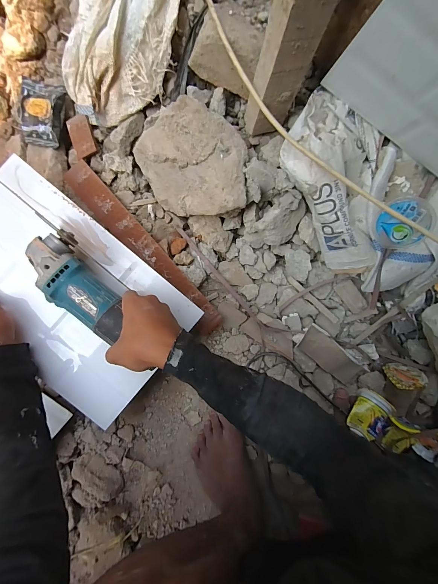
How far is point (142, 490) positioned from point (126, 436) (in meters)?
0.104

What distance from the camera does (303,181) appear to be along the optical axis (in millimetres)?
411

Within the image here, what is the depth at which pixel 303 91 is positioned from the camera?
17.73 inches

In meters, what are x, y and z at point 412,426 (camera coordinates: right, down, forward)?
(0.391, 0.272, 0.550)

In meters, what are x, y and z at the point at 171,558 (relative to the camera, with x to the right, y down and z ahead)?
(-0.050, 0.282, 0.287)

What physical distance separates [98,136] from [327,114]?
403 millimetres

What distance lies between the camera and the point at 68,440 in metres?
0.503

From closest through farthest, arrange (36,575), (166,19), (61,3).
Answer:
(36,575) → (166,19) → (61,3)

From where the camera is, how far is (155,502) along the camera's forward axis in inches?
20.80

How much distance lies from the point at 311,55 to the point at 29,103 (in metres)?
0.513

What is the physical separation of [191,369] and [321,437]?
174 mm

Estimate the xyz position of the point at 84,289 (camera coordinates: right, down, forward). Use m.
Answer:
(-0.183, -0.003, 0.368)

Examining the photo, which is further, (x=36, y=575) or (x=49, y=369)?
(x=49, y=369)

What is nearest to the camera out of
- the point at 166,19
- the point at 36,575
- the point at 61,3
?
the point at 36,575

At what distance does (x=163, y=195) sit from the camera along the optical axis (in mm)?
502

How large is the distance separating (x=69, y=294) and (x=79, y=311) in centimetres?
2.6

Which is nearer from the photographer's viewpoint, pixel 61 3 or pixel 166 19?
pixel 166 19

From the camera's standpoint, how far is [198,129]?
42.9 centimetres

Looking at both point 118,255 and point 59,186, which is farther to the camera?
point 59,186

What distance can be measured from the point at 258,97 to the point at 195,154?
12.0cm

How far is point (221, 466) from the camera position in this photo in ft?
1.713

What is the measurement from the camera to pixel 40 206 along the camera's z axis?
1.444 ft

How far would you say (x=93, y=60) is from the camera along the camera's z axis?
1.373 ft
